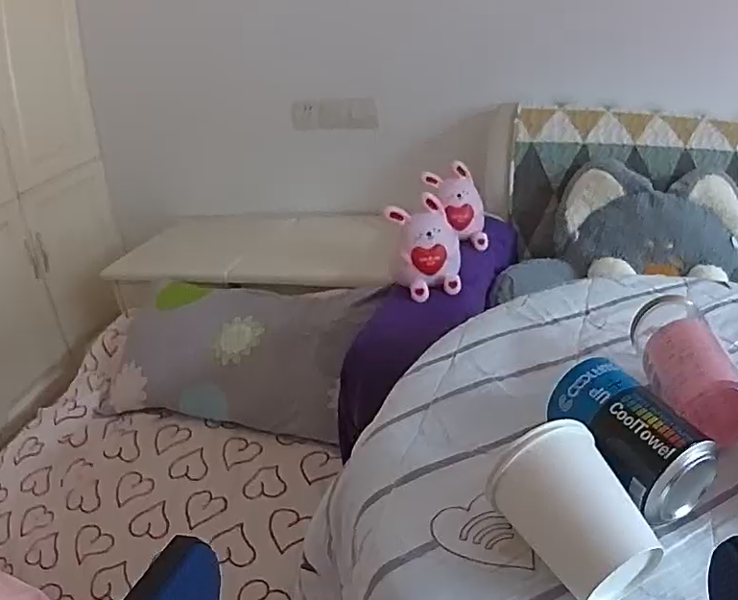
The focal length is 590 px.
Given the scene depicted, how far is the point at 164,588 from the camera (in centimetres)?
8.7

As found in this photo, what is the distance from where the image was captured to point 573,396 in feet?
1.222

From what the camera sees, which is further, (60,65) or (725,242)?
(60,65)

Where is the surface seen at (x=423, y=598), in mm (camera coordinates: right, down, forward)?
(28, 170, 308)

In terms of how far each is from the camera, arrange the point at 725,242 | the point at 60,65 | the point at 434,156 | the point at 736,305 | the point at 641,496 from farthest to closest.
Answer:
the point at 60,65 → the point at 434,156 → the point at 725,242 → the point at 736,305 → the point at 641,496

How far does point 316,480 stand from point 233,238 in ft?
2.950

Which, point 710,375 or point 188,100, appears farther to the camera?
point 188,100

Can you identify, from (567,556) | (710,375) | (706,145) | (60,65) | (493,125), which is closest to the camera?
(567,556)

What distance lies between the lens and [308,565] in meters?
0.496

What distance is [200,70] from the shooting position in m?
1.692

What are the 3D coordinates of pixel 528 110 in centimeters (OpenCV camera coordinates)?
(35.2, -44.3, 128.4)

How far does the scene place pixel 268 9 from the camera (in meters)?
1.523

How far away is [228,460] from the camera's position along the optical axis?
1.096 meters

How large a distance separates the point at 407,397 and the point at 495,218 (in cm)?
84.8

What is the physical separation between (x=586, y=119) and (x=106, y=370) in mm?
1305

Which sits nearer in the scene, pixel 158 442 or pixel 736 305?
pixel 736 305

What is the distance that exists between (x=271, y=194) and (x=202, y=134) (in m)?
0.309

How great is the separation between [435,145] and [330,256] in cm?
40.1

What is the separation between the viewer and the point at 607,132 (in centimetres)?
117.8

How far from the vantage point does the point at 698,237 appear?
0.991 m

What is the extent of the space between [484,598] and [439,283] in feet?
2.298

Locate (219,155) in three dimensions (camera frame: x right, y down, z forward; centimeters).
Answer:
(-48.0, -46.1, 180.0)

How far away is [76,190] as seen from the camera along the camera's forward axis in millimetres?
1906
